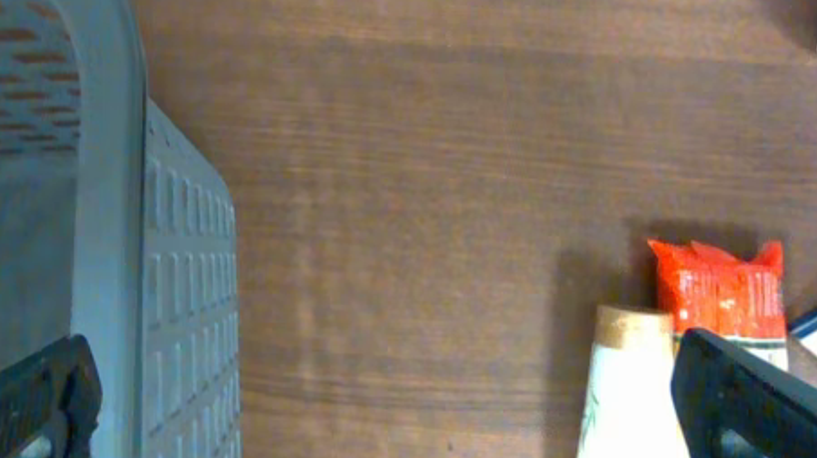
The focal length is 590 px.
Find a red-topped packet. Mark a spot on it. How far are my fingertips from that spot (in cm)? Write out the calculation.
Where the fingertips would meet: pixel (384, 365), depth ≈ 9.5 cm
Red-topped packet: pixel (718, 293), depth ≈ 38.0 cm
Forward = object depth - fingertip depth = 38.0 - 9.5 = 28.5 cm
Right of the fingertips ≈ 21.6 cm
Down from the fingertips ≈ 5.4 cm
Straight-line distance = √(forward² + right² + down²) = √(28.5² + 21.6² + 5.4²) = 36.2 cm
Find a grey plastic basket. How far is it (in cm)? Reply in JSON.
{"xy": [24, 213], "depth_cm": 43.1}
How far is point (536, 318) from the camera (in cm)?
41.9
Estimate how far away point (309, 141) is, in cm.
44.3
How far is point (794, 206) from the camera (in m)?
0.428
